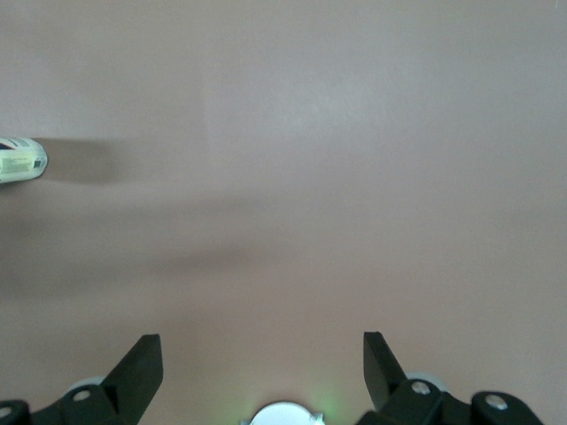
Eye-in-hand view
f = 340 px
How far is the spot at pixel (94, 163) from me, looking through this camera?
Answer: I'd say 625 millimetres.
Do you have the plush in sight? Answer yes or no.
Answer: no
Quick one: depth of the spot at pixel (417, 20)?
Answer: Roughly 599 millimetres from the viewpoint.
